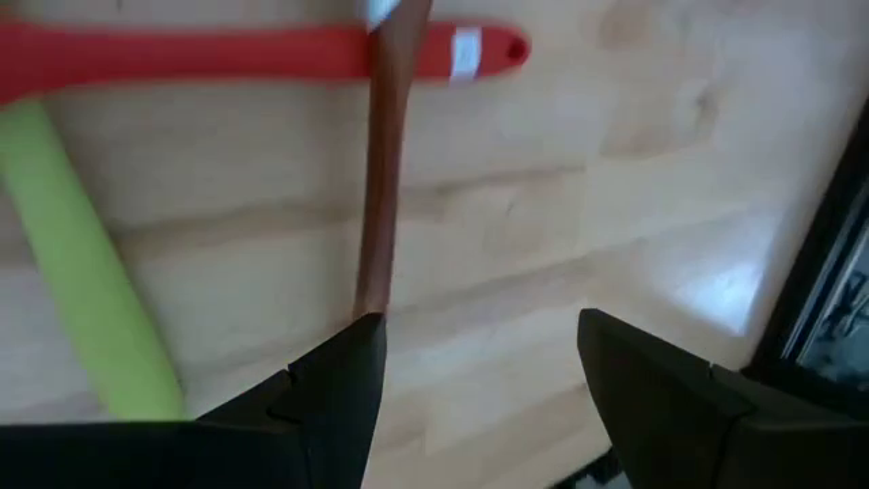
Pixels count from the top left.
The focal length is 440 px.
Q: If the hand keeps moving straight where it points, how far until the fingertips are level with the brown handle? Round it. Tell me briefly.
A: Still 4 cm.
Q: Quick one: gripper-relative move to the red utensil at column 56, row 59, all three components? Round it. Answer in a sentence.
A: Shift 9 cm left, 6 cm up and 0 cm back.
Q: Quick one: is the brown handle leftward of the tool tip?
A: Yes.
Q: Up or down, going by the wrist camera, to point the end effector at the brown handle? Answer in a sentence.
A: Move the hand up.
